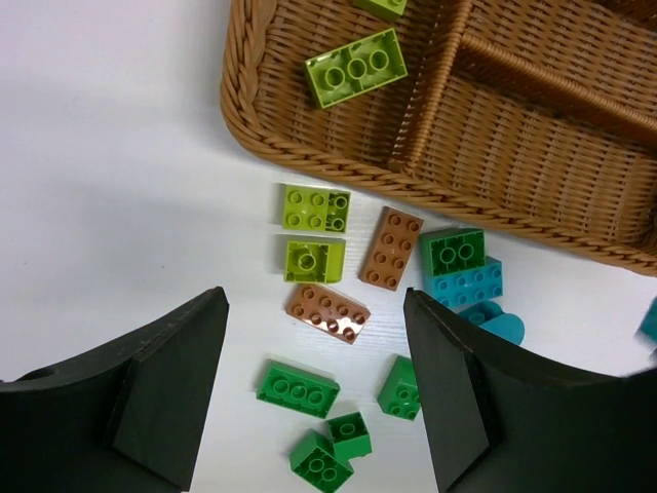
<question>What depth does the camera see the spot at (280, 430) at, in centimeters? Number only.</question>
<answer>35</answer>
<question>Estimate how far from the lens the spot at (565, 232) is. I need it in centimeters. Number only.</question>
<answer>29</answer>
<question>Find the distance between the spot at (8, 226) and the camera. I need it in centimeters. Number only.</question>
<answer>27</answer>
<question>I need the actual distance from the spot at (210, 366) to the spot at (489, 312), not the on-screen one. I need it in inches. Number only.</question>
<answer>11</answer>
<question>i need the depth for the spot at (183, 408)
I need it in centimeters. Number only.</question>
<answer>11</answer>
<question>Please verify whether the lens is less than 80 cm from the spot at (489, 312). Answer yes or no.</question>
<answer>Yes.</answer>
